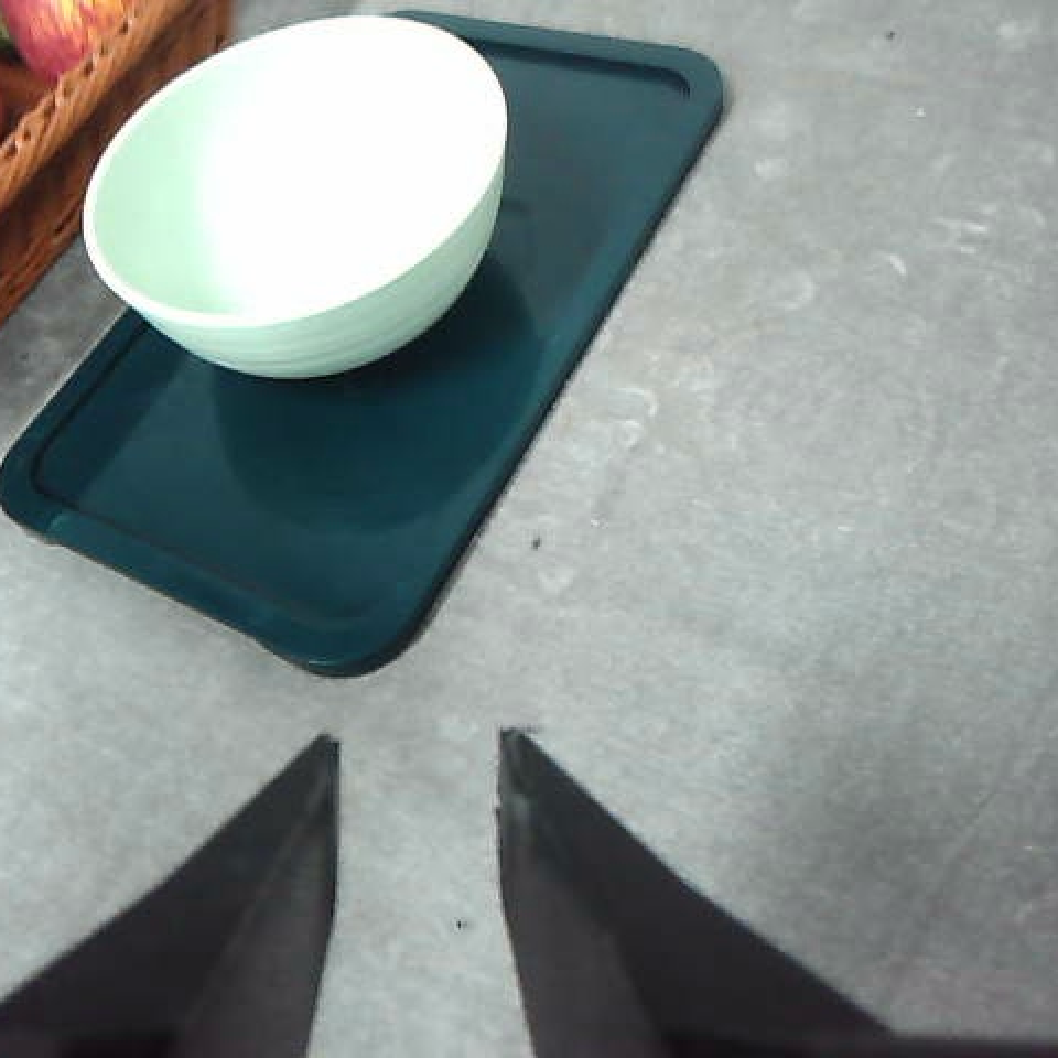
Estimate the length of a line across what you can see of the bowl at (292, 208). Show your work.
Actual size ≈ 12.7 cm
Opposite edges: (87, 196), (499, 196)
Size in pixels = 499 - 87 = 412 px
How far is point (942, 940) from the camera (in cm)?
22.0
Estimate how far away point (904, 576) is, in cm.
26.2
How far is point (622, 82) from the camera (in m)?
0.38
